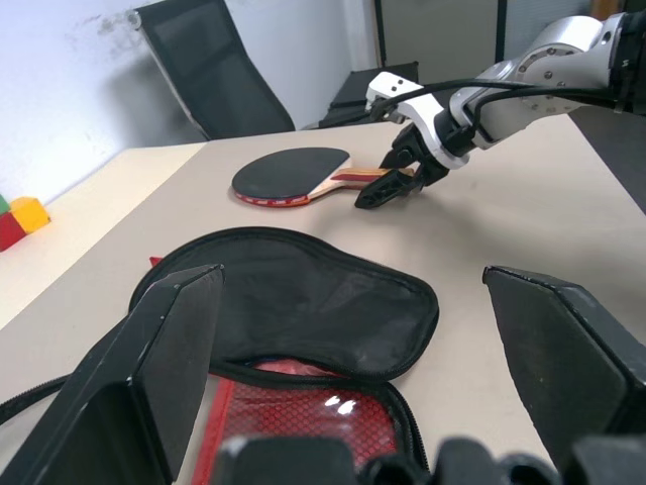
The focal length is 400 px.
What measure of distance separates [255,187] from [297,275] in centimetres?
23.1

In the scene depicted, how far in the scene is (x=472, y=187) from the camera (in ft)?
1.479

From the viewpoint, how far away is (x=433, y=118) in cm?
40.0

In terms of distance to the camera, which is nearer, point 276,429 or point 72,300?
point 276,429

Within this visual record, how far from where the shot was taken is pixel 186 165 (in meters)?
0.750

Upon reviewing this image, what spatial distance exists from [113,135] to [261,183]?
559 millimetres

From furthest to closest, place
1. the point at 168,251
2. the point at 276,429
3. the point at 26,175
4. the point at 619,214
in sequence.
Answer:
the point at 26,175, the point at 168,251, the point at 619,214, the point at 276,429

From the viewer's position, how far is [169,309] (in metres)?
0.070

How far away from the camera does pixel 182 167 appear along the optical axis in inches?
29.48

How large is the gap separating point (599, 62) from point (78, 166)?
0.901 metres

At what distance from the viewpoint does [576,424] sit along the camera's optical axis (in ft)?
0.223

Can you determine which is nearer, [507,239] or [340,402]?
[340,402]

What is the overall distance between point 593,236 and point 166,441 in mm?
383

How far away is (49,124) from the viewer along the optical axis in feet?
2.543

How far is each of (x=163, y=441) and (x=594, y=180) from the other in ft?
1.560

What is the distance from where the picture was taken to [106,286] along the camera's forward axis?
45.6 cm

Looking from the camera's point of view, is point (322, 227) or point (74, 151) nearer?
point (322, 227)

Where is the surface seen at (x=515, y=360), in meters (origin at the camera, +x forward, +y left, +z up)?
(0.089, -0.043, -0.025)

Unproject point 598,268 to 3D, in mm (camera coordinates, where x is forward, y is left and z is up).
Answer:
(315, -218, -17)

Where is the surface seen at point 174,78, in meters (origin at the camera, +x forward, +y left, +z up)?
(0.866, 0.326, 0.369)

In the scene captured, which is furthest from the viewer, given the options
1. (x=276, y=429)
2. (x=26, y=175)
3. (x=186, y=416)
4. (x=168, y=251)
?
(x=26, y=175)

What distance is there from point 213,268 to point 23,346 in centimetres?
41.6

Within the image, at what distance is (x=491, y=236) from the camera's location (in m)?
0.375
